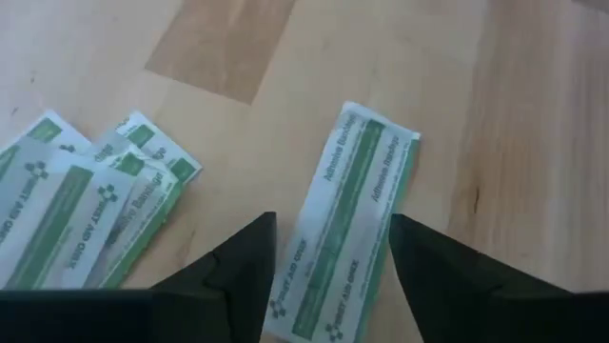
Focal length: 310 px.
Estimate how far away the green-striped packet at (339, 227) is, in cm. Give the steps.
Actual span: about 3.0 cm
Edge pixels: (298, 214), (385, 243)
Span in pixels = sqrt((385 - 298)^2 + (243 - 214)^2) = 92 px
Distance from the camera = focal length * actual span / span in pixels = 310 * 3.0 / 92 = 10.1 cm
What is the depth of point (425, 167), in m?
0.111
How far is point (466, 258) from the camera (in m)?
0.072
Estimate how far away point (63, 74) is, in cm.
10.3
